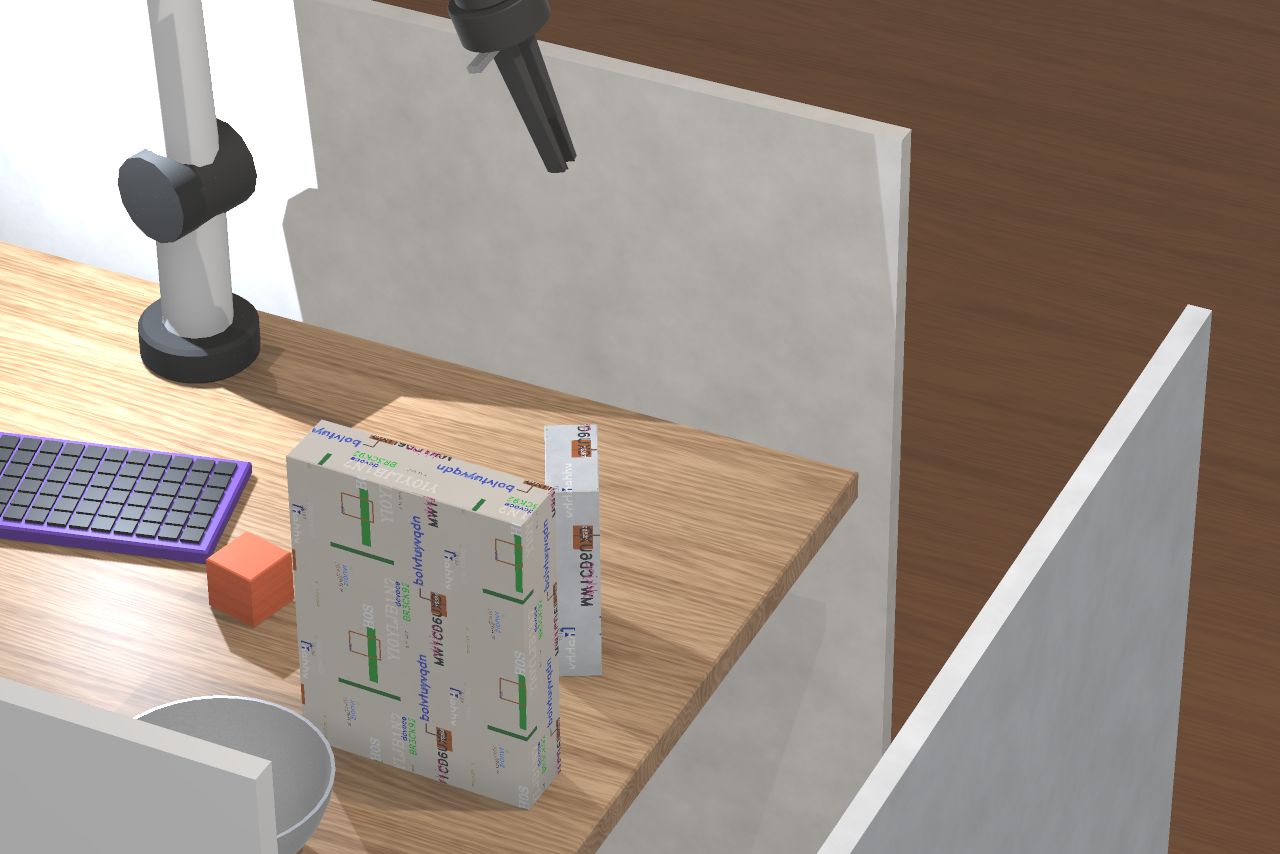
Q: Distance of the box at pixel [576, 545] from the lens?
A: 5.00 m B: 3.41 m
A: B
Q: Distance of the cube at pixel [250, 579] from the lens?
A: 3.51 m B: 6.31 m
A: A
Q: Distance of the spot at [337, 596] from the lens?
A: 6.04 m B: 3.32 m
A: B
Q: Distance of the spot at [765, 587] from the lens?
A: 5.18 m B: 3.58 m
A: B
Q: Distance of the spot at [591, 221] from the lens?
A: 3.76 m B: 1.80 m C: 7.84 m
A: A
